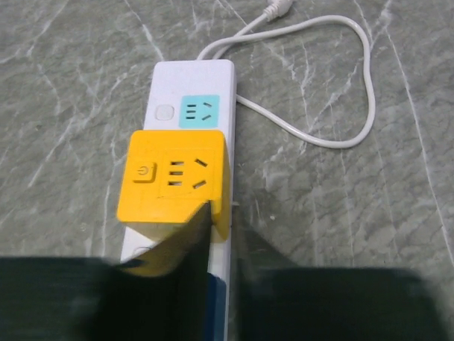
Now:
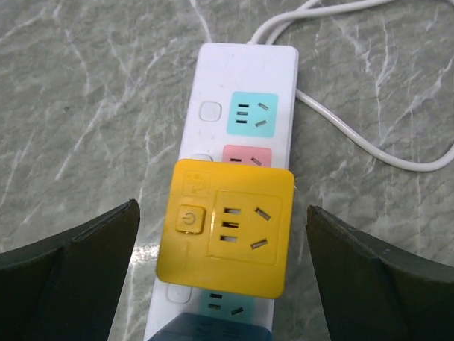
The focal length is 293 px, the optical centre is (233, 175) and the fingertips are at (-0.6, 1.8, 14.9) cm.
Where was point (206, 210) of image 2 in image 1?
[156, 164]
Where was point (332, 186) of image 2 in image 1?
[273, 167]
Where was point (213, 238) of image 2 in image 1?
[163, 184]
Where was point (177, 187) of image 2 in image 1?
[133, 151]
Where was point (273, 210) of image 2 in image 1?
[209, 159]
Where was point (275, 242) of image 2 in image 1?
[211, 181]
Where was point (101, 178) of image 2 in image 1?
[72, 181]
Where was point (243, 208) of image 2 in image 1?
[185, 160]
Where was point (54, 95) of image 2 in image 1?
[27, 117]
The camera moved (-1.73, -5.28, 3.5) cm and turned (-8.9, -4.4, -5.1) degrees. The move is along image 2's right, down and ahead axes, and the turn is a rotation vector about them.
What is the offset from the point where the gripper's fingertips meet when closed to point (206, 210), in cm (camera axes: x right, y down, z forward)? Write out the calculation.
Match in image 1: (156, 164)
Lens distortion: small
Corrected for the turn = (156, 164) rotated by (8.9, 4.4, 5.1) degrees = (182, 113)
Disparity in y = 113 − 210 = -97 px
Pixels from centre = 113 − 175 = -62 px
Depth = (focal length × move down − pixels from centre × move ahead) / disparity = (293 × (-5.28) − (-62) × 3.5) / (-97) = (-1547.04 − (-217)) / (-97) = -1330.04 / (-97) = 13.7 cm
Right of the camera = (x − centre x) × depth / focal length = (206 − 233) × 13.7 / 293 = -1.3 cm
Down from the camera = (y − centre y) × depth / focal length = (210 − 175) × 13.7 / 293 = 1.6 cm
Offset = (right, down, depth) − fingertips = (-1.3, 1.6, 13.7) − (-0.6, 1.8, 14.9) = (-0.7, -0.2, -1.2) cm
Between the fingers? maybe
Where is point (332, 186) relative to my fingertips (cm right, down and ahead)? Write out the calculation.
Match in image 1: (273, 167)
Lens distortion: small
Corrected for the turn = (273, 167) rotated by (8.9, 4.4, 5.1) degrees = (300, 125)
Disparity in y = 125 − 186 = -61 px
Pixels from centre = 125 − 175 = -50 px
Depth = (focal length × move down − pixels from centre × move ahead) / disparity = (293 × (-5.28) − (-50) × 3.5) / (-61) = (-1547.04 − (-175)) / (-61) = -1372.04 / (-61) = 22.5 cm
Right of the camera = (x − centre x) × depth / focal length = (332 − 233) × 22.5 / 293 = 7.6 cm
Down from the camera = (y − centre y) × depth / focal length = (186 − 175) × 22.5 / 293 = 0.8 cm
Offset = (right, down, depth) − fingertips = (7.6, 0.8, 22.5) − (-0.6, 1.8, 14.9) = (8.2, -1.0, 7.6) cm
Between the fingers? no
